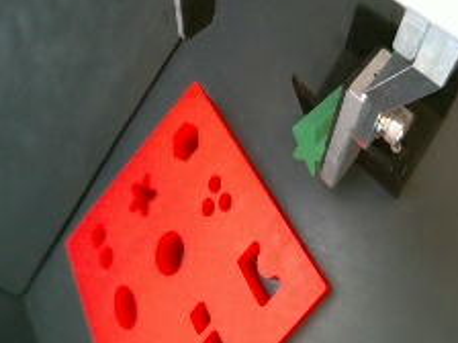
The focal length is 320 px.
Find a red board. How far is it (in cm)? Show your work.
Position in the image: (189, 274)
Edges: (88, 321), (272, 203)
Apparent size = sqrt((272 - 88)**2 + (321 - 203)**2) = 219 px
Physical size ~ 23.6 cm
Distance = focal length * physical size / apparent size = 320 * 23.6 / 219 = 34.5 cm
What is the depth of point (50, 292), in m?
0.460
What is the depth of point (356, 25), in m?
0.353
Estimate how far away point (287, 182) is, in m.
0.367
